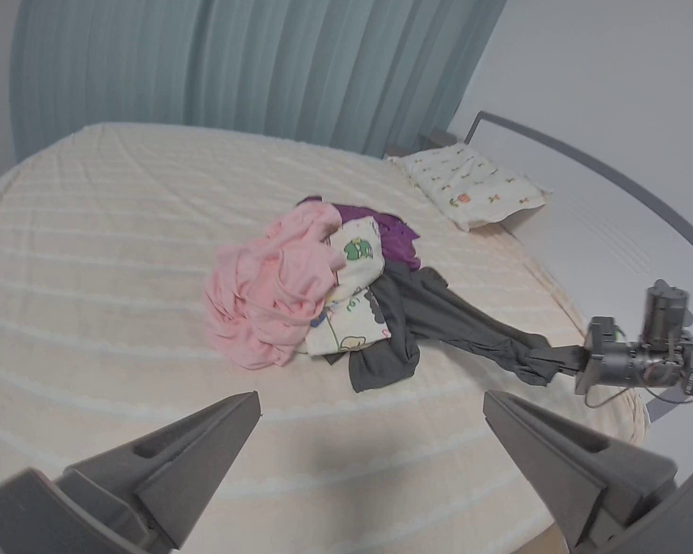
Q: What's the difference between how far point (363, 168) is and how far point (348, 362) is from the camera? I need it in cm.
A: 67.1 cm
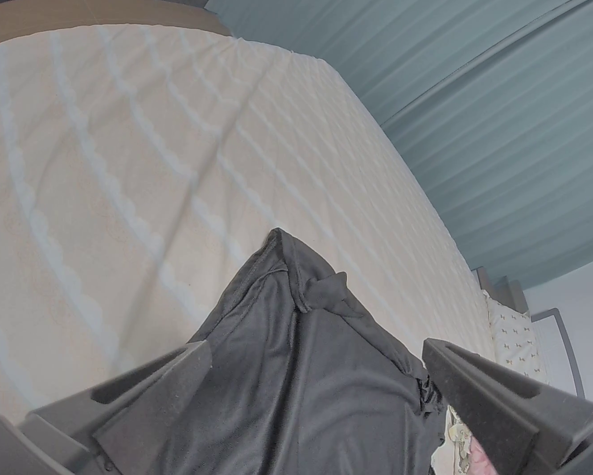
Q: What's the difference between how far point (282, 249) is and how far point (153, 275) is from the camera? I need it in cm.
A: 9.2 cm
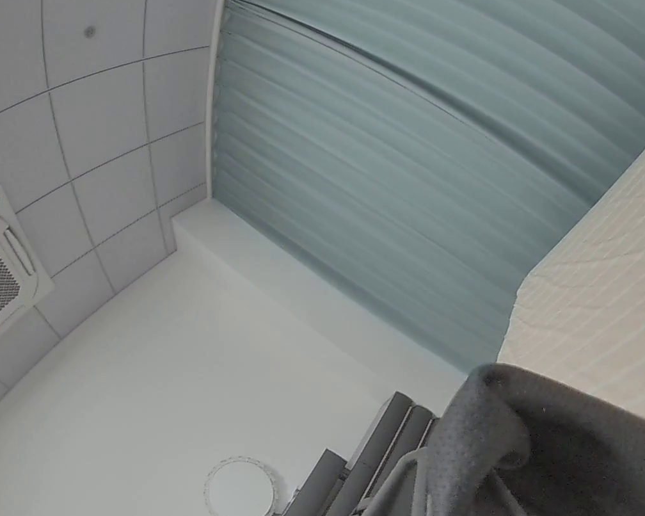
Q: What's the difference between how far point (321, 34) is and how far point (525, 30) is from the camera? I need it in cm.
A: 65.3 cm
